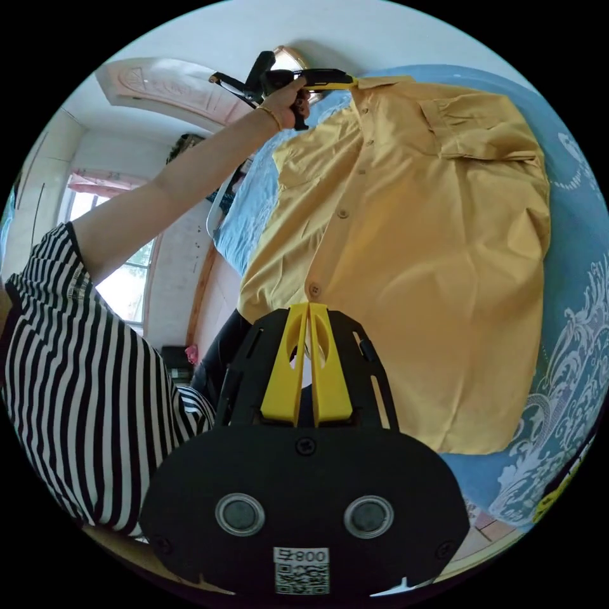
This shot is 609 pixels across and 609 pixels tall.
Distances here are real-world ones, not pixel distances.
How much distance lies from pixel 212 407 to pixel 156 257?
265.8 centimetres

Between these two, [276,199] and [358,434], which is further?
[276,199]

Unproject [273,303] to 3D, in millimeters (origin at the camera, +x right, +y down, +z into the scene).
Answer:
(-66, -11, 345)

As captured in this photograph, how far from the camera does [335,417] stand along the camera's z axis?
58 millimetres

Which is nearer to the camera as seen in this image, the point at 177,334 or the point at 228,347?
the point at 228,347

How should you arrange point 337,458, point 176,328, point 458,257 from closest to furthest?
point 337,458
point 458,257
point 176,328

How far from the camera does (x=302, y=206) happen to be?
0.328 m

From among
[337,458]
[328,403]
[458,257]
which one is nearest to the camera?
[337,458]

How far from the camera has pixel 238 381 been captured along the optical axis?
0.068 m

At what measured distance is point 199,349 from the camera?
2.411 m

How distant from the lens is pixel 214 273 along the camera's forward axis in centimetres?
228.5

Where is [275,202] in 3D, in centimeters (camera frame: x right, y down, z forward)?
(-9.0, -29.7, 43.7)

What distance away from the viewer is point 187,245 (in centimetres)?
210.7

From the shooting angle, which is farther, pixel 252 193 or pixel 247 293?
pixel 252 193

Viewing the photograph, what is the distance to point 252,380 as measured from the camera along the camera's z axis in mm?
68

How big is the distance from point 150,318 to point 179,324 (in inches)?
19.54

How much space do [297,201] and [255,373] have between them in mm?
381

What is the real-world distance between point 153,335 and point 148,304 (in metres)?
0.576

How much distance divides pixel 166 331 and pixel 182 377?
82.9 centimetres

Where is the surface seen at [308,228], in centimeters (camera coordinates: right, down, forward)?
(0.3, -15.2, 31.3)

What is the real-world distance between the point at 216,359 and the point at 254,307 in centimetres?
15.0

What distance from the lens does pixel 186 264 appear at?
2203 millimetres

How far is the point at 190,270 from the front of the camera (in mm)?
2281
